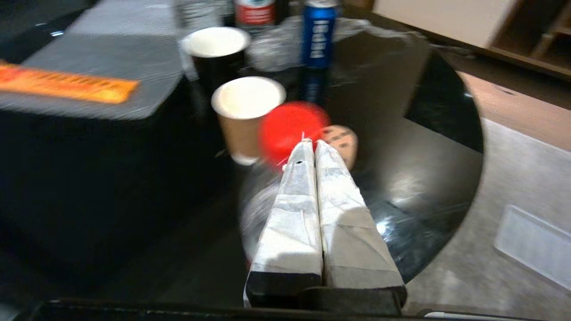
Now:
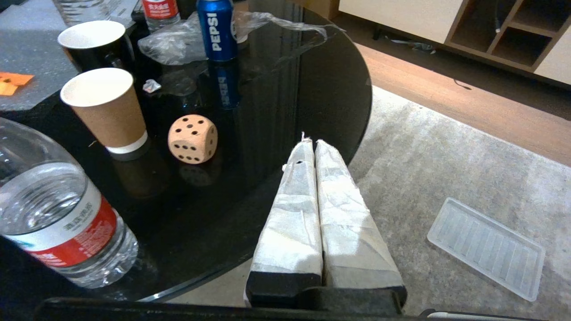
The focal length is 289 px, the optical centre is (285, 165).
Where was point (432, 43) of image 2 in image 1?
[471, 48]
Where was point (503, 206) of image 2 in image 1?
[565, 213]
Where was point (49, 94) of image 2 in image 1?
[157, 102]
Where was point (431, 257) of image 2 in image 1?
[502, 265]
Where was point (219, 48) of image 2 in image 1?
[320, 55]
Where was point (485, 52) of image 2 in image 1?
[528, 57]
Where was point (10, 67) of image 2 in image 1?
[108, 72]
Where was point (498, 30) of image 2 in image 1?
[544, 35]
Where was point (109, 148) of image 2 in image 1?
[240, 158]
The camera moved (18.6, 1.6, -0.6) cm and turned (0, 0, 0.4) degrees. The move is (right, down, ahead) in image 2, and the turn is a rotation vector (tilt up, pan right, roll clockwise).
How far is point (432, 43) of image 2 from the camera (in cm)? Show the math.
Match in image 1: (471, 48)
Lens distortion: small
With the camera's turn undone = (471, 48) rotated by (0, 0, -0.4) degrees = (470, 47)
Disparity in x = 470 − 432 = 38 px
Pixels from centre = 470 − 285 = 185 px
Depth = (focal length × move right − pixels from centre × move ahead) ÷ disparity = (289 × 18.6 − 185 × (-0.6)) ÷ 38 = (5375.4 − (-111)) ÷ 38 = 5486.4 ÷ 38 = 144.4 cm
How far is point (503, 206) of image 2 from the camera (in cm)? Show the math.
Match in image 1: (565, 213)
Lens distortion: small
With the camera's turn undone = (565, 213) rotated by (0, 0, -0.4) degrees = (565, 211)
Disparity in x = 565 − 503 = 62 px
Pixels from centre = 565 − 285 = 280 px
Depth = (focal length × move right − pixels from centre × move ahead) ÷ disparity = (289 × 18.6 − 280 × (-0.6)) ÷ 62 = (5375.4 − (-168)) ÷ 62 = 5543.4 ÷ 62 = 89.4 cm
